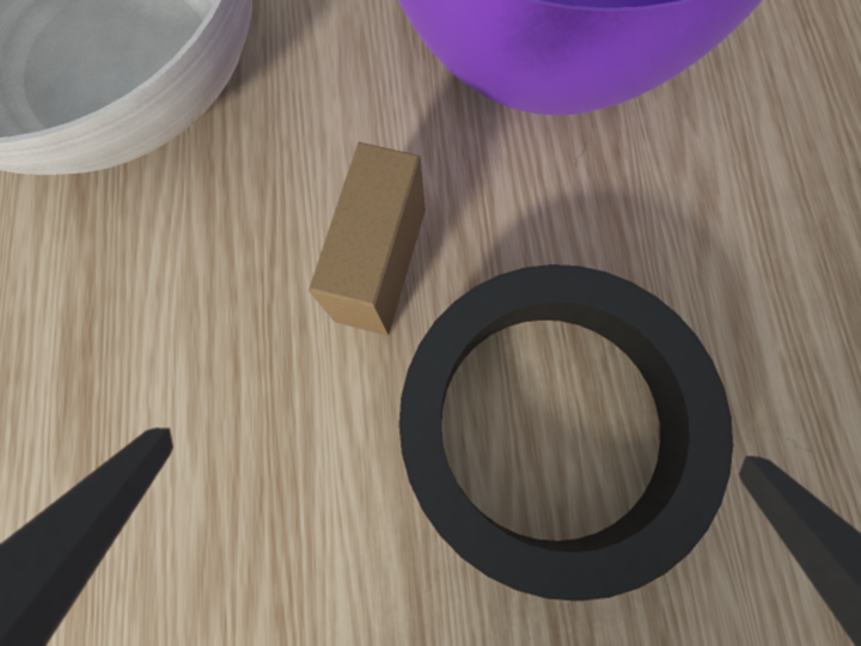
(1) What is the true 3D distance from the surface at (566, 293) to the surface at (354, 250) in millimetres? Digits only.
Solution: 70
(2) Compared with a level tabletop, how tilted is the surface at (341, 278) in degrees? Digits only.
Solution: 0
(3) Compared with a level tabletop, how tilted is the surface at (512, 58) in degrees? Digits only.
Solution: 82
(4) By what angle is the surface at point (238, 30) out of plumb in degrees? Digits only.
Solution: 14
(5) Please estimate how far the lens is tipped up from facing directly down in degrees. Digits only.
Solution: 14
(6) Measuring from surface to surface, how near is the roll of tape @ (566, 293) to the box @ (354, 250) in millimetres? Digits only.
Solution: 15
